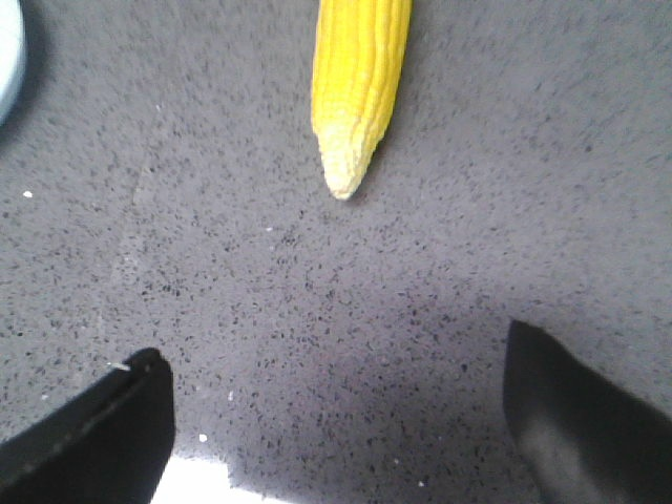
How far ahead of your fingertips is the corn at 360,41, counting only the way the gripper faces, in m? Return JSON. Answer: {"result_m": 0.172}
